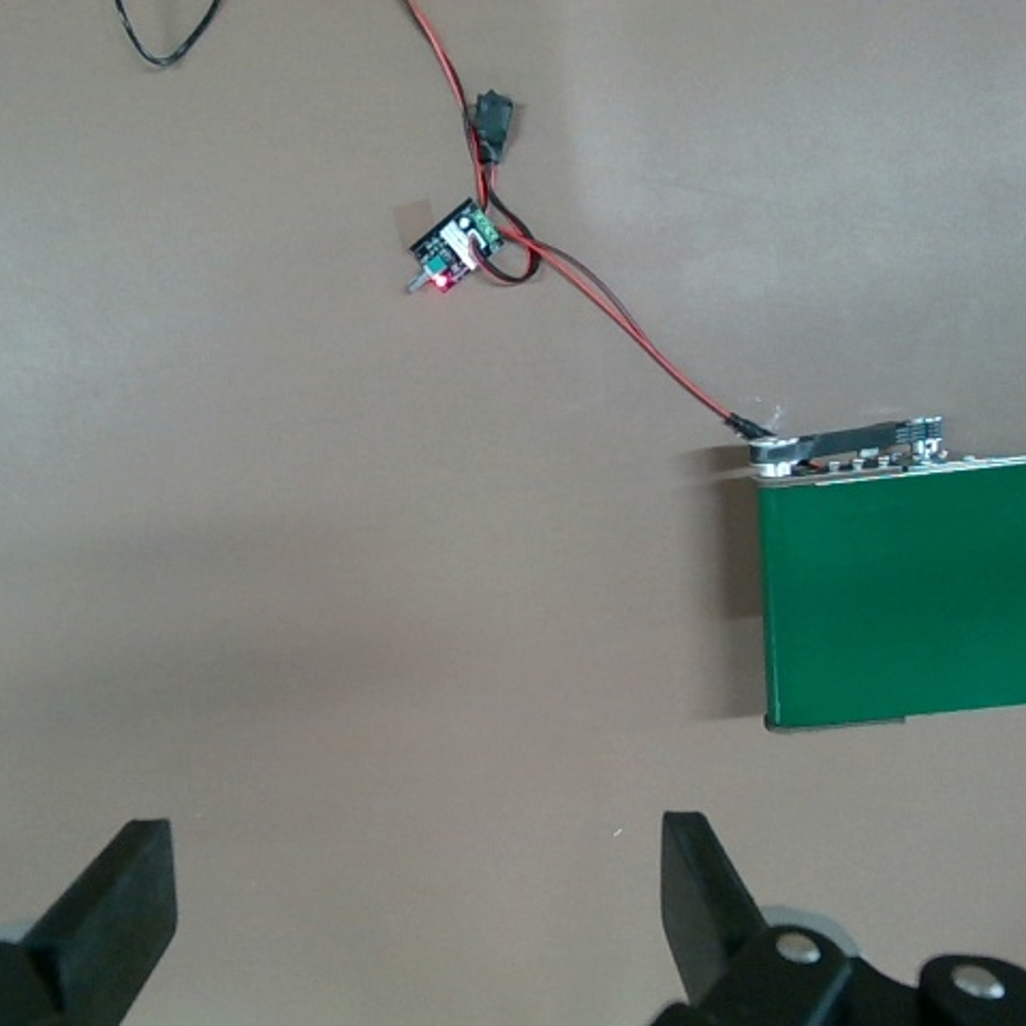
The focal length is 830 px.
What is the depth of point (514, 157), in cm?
50.7
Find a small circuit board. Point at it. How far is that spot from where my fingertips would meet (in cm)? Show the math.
Where the fingertips would meet: pixel (422, 835), depth ≈ 16.4 cm
Small circuit board: pixel (452, 251), depth ≈ 51.0 cm
Ahead = object depth − fingertip depth = 51.0 − 16.4 = 34.6 cm
Right of the fingertips ≈ -0.4 cm
Down from the fingertips ≈ -22.9 cm
Distance = √(ahead² + right² + down²) = √(34.6² + (-0.4)² + (-22.9)²) = 41.5 cm
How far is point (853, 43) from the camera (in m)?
0.491
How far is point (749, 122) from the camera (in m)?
0.501
